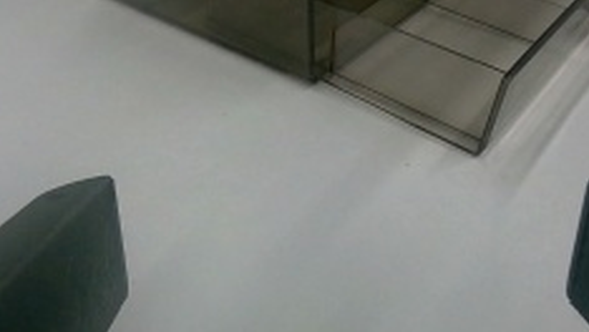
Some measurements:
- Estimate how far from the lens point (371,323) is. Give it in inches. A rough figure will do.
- 5 in
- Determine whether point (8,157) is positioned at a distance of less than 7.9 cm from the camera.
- no
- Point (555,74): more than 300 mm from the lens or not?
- no
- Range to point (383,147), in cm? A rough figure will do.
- 19 cm
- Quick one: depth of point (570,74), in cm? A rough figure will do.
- 22 cm
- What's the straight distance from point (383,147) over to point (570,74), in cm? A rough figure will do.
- 9 cm
